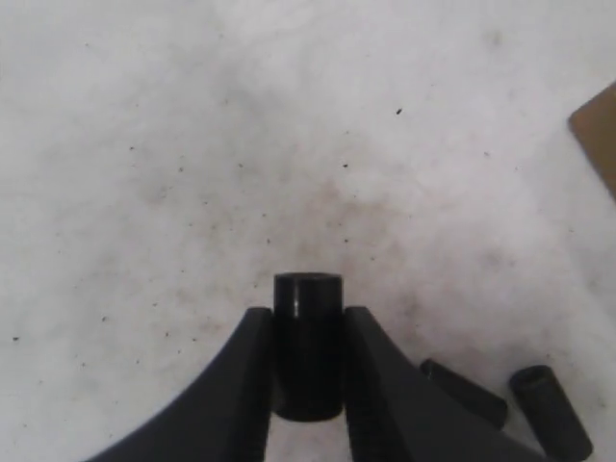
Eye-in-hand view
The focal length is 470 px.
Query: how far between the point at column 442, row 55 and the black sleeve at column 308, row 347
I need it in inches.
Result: 6.1 inches
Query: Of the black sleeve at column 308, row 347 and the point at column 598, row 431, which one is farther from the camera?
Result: The point at column 598, row 431
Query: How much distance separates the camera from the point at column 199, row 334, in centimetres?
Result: 20.4 centimetres
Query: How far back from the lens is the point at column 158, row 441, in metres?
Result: 0.063 metres
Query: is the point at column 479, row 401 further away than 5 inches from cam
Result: Yes
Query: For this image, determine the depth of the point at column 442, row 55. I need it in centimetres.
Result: 21.0 centimetres
